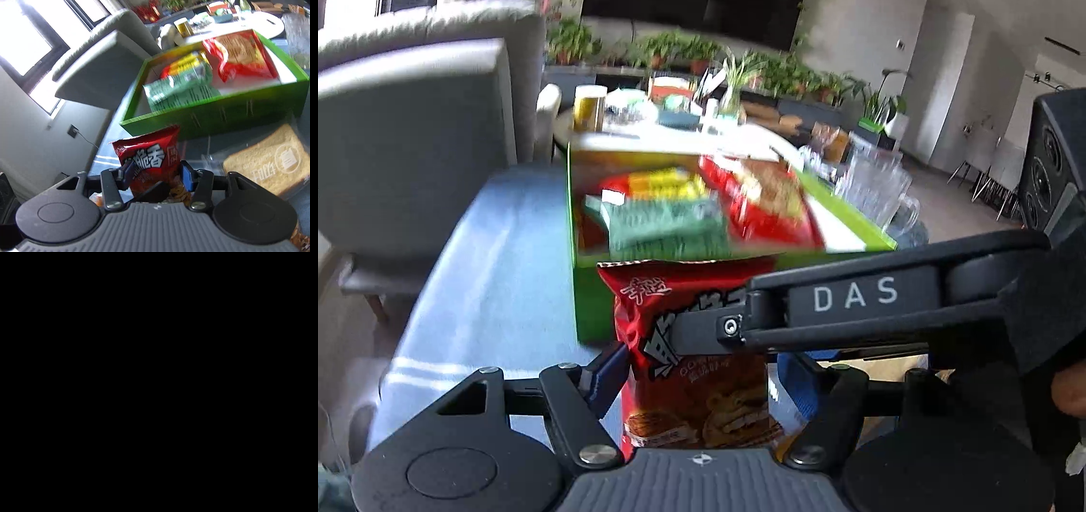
Is the green box at <213, 116> more than 0.24 metres from where the picture was taken? Write 1 for yes and 0 for no.
=> 0
The spot at pixel <201, 101> vs the spot at pixel <213, 155>, which is nearer the lens?
=> The spot at pixel <201, 101>
Between the green box at <213, 116> and the spot at pixel <127, 47>, what's the distance? A rough figure will do.
=> Roughly 0.41 metres
Distance of the spot at pixel <106, 198> from the lens? A rough figure will do.
=> Roughly 0.06 metres
Depth order question: does the spot at pixel <134, 158> come after the spot at pixel <127, 47> going away from the camera? Write 1 for yes and 0 for no.
=> 0
